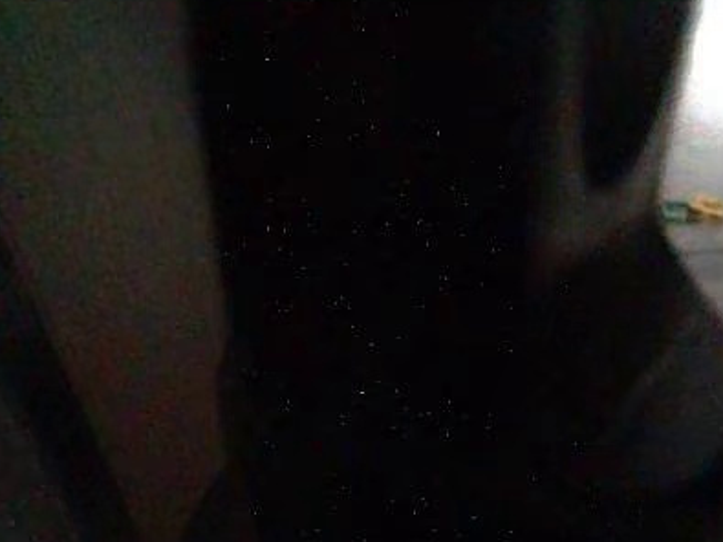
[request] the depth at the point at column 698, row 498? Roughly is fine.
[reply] 5 cm
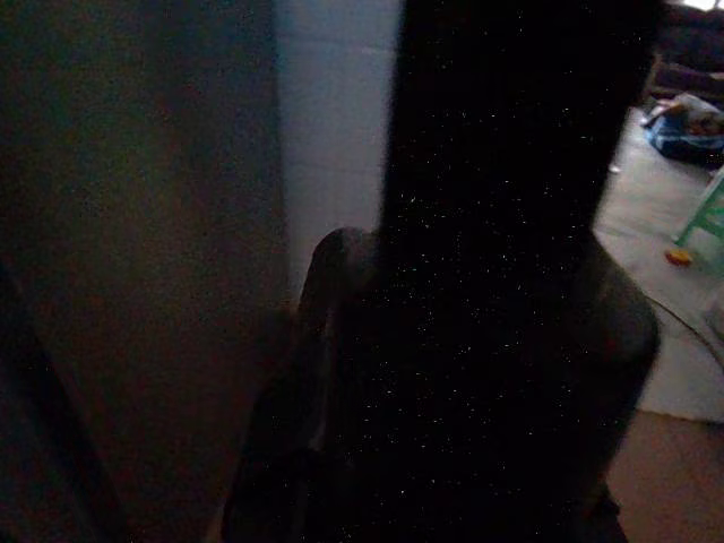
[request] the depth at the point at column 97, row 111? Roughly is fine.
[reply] 37 cm
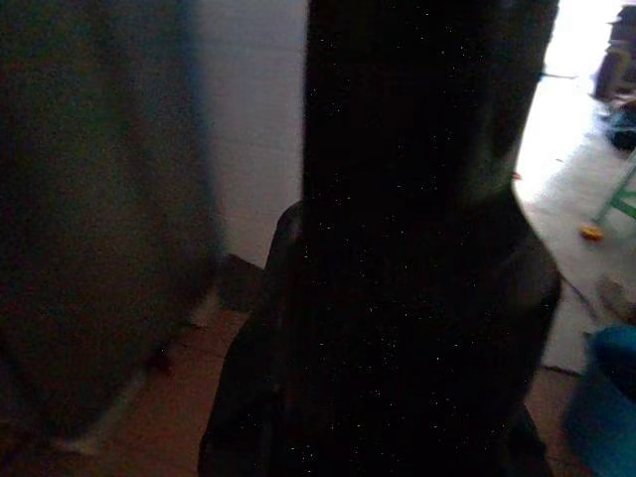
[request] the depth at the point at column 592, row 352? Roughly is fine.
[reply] 86 cm
